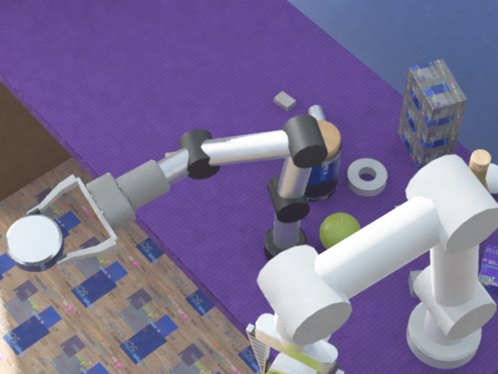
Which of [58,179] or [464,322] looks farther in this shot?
[58,179]

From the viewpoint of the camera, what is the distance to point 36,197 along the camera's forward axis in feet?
9.698

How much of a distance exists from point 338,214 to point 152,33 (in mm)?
582

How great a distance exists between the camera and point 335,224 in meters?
1.898

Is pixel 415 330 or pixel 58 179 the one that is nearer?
pixel 415 330

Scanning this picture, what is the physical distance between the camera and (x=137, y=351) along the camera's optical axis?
2.699 metres

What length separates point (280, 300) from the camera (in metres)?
1.457

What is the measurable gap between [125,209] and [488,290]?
61.9 cm

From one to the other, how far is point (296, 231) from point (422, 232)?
1.420 ft

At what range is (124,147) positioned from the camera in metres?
2.068

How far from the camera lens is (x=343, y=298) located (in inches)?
57.22

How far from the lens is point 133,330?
2.730 metres

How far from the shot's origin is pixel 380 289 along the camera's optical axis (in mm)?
1898

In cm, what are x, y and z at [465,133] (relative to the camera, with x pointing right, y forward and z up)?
(50.4, 265.1, 12.4)

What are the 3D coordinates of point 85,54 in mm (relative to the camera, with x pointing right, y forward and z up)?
(-315, 2201, 256)

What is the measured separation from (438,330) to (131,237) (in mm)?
1267
